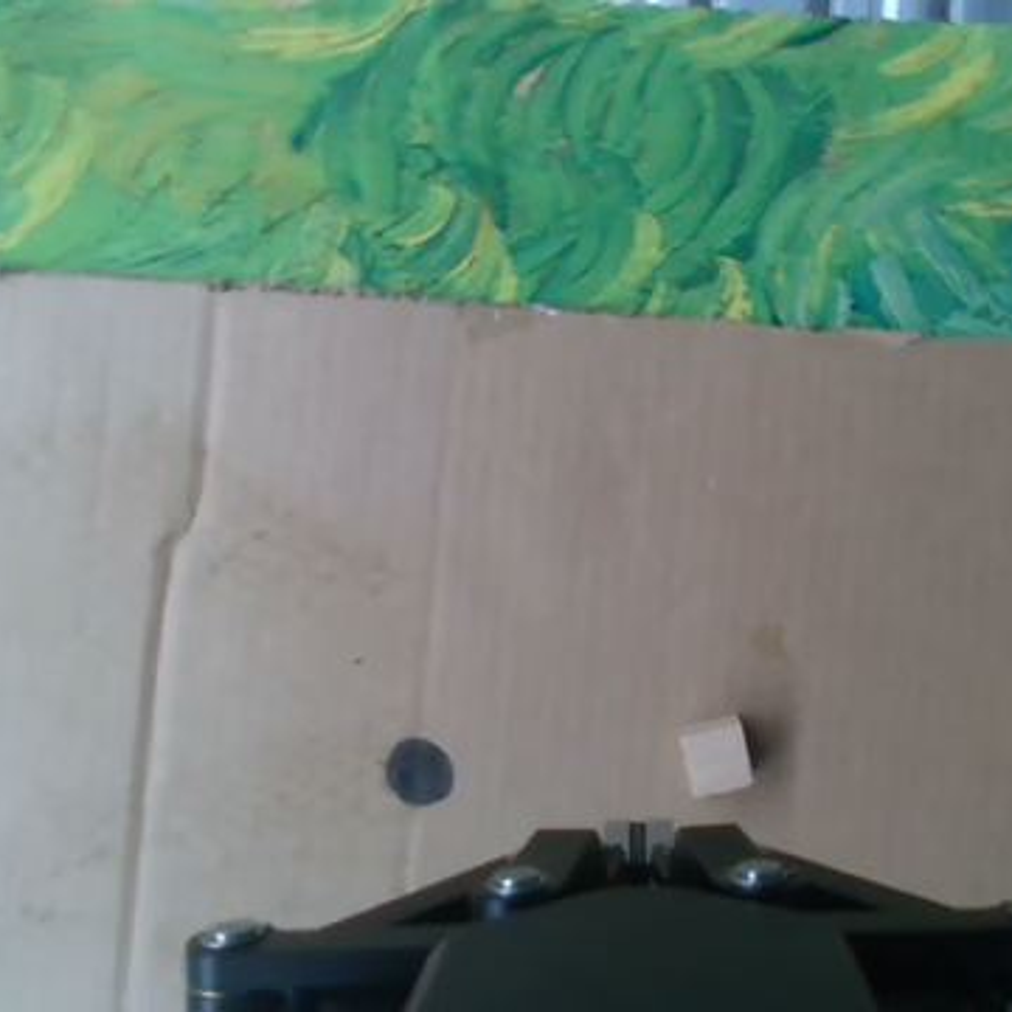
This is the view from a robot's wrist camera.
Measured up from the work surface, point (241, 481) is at 0.000 meters.
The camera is 0.419 meters above the work surface.
